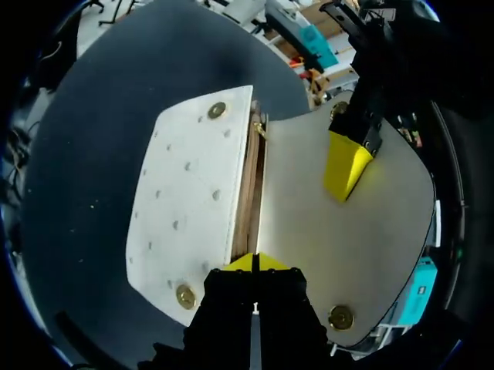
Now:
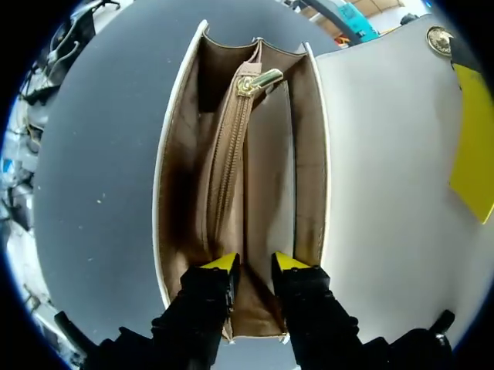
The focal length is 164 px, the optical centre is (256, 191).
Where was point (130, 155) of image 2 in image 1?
[121, 168]
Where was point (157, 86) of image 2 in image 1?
[141, 111]
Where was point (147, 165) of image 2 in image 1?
[134, 177]
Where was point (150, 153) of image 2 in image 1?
[136, 167]
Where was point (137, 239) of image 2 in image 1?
[125, 239]
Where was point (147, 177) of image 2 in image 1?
[134, 187]
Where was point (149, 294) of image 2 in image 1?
[135, 291]
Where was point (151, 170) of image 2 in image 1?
[138, 181]
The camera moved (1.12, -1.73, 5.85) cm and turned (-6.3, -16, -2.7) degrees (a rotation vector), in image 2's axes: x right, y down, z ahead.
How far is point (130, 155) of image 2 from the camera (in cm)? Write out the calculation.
In image 1: (121, 168)
Lens distortion: too large to triangulate
Depth ~ 13.3 cm
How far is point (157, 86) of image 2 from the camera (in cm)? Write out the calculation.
In image 1: (141, 111)
Lens distortion: too large to triangulate
Depth ~ 13.9 cm
